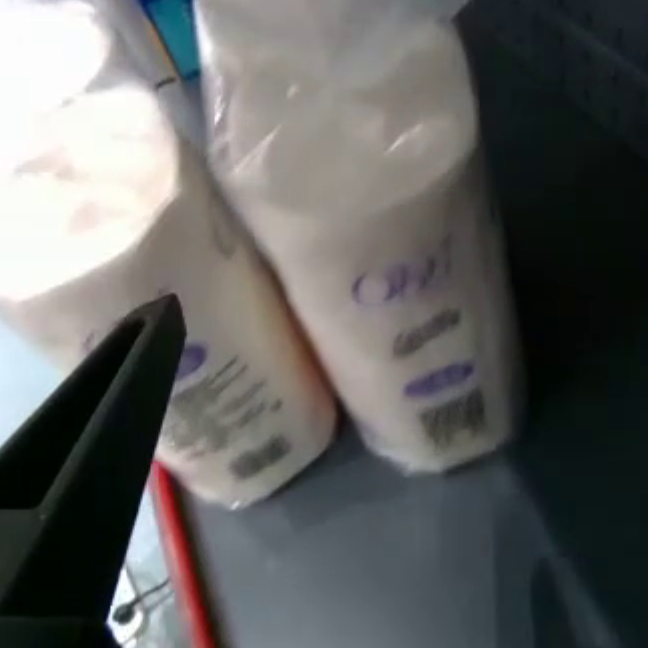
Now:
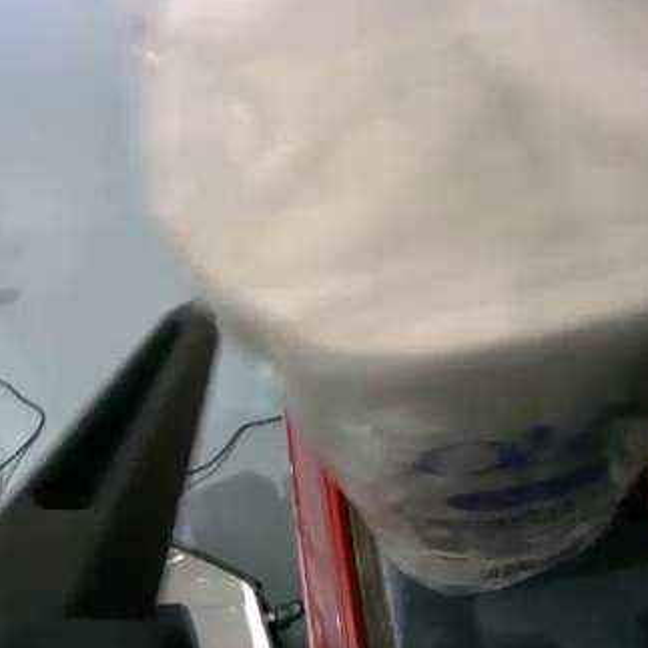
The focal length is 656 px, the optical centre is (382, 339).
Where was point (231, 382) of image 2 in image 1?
hidden
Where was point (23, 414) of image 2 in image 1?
out of view
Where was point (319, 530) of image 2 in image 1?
[161, 503]
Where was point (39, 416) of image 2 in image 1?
hidden
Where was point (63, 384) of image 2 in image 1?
hidden
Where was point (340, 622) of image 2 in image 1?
[176, 552]
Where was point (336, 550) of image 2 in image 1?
[169, 509]
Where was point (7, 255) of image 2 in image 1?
out of view
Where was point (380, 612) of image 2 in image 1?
[199, 536]
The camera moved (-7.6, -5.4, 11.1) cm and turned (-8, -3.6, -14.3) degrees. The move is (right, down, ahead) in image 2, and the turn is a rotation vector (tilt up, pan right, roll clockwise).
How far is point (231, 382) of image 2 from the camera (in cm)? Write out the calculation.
Match in image 1: hidden, so can't triangulate
Estimated depth ≈ 124.5 cm
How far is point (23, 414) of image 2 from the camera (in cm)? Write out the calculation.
Match in image 1: out of view, so can't triangulate
Estimated depth ≈ 123.8 cm
